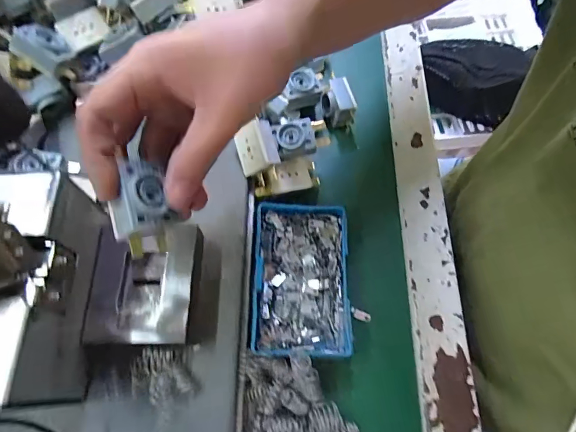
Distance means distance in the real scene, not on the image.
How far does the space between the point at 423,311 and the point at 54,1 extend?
389 mm

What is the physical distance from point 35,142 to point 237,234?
0.191 meters

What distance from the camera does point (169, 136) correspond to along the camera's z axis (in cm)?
23.2

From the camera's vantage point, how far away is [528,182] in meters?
0.292

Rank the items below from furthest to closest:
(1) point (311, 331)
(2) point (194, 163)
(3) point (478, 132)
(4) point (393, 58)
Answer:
(3) point (478, 132) > (4) point (393, 58) > (1) point (311, 331) > (2) point (194, 163)

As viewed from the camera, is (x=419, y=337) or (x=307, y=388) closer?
(x=307, y=388)

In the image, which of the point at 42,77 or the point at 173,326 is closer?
the point at 173,326

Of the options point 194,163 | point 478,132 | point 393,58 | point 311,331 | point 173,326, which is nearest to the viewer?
point 194,163

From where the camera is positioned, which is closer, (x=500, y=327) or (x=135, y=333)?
(x=135, y=333)

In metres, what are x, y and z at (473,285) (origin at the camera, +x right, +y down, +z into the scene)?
(0.161, 0.061, 0.347)

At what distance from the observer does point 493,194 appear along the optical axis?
1.100 feet

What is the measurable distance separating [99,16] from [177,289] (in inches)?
9.75

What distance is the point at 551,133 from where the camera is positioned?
277 millimetres

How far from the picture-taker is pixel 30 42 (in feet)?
1.016

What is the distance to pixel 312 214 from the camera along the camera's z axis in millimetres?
326

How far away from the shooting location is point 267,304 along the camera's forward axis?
30.6 cm

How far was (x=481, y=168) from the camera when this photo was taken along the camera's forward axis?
14.71 inches

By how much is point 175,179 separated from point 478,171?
29.5 centimetres

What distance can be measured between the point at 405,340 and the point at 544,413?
106 mm

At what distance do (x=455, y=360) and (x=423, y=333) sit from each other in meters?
0.028

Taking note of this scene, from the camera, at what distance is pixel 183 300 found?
0.260 meters

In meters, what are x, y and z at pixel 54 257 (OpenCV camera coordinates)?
(-0.132, 0.023, 0.226)

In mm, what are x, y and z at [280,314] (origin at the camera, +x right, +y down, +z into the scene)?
(-6, 75, 303)
